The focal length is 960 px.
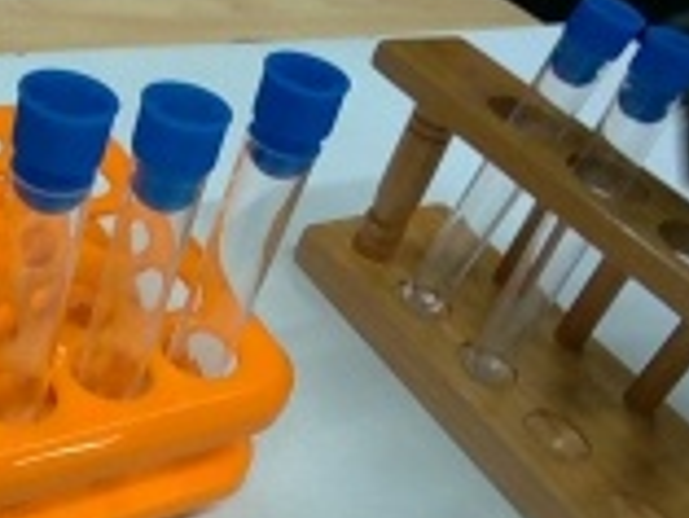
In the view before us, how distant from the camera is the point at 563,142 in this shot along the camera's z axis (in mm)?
272

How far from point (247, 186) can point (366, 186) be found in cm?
21.1

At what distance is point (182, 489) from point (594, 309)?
15.6 cm

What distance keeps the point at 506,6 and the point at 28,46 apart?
0.359 meters

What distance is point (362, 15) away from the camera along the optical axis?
0.593 meters

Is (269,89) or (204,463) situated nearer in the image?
(269,89)

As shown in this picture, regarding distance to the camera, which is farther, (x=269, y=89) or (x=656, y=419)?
(x=656, y=419)

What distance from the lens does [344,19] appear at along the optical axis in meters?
0.581

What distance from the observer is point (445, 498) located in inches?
10.76

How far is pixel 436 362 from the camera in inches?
11.64

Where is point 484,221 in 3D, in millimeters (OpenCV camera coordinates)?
(40, -11, 296)

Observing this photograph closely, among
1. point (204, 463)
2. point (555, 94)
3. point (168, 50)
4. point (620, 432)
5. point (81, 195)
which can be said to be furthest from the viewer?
point (168, 50)

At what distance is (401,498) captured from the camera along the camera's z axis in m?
0.267

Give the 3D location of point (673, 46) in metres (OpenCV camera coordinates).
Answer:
(0.076, -0.050, 0.245)

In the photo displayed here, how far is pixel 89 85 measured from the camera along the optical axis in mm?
152

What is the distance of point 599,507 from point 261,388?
4.30 inches

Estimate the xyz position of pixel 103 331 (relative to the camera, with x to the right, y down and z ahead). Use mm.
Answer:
(-49, 15, 187)

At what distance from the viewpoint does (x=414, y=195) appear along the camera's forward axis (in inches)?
12.35

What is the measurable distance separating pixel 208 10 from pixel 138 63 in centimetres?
12.7

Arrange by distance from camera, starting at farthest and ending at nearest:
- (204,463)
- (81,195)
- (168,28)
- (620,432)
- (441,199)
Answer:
(168,28)
(441,199)
(620,432)
(204,463)
(81,195)

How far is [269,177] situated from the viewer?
0.602 feet

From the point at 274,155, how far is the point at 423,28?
1.453 ft
